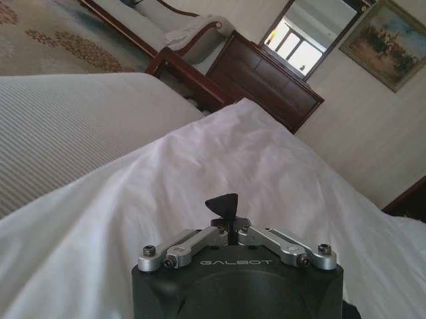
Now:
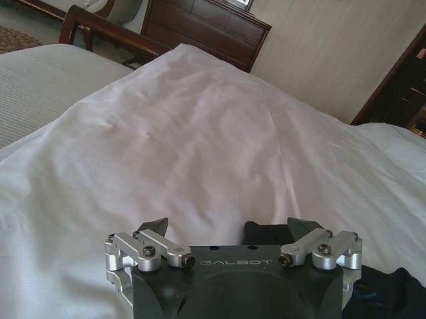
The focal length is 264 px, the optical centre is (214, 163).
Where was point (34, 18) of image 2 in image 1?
[120, 43]
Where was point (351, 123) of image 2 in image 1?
[383, 210]
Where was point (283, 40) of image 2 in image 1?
[331, 114]
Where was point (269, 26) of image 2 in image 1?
[322, 100]
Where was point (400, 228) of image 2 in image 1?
out of view
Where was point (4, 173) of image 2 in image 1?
[135, 187]
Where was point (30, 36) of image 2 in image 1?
[114, 57]
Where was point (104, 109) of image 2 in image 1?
[192, 147]
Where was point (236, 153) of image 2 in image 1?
[292, 217]
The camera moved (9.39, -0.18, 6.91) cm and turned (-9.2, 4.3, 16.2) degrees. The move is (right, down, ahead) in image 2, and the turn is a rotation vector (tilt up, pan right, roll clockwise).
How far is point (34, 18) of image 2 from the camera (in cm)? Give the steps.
Same point in image 1: (120, 43)
Lens distortion: small
Corrected for the turn = (120, 43) rotated by (9.2, -4.3, -16.2) degrees = (48, 22)
Disparity in x = 48 - 34 = 14 px
Pixels from centre = 48 - 214 = -166 px
Depth = (focal length * move right - pixels from centre * move ahead) / disparity = (264 * 9.39 - (-166) * 6.91) / 14 = (2478.96 - (-1147.06)) / 14 = 3626.02 / 14 = 259.0 cm
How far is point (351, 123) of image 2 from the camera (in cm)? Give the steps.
Same point in image 1: (383, 210)
Lens distortion: small
Corrected for the turn = (383, 210) rotated by (9.2, -4.3, -16.2) degrees = (356, 123)
Disparity in x = 356 - 351 = 5 px, too small to triangulate
Depth by eye ~ 341.6 cm
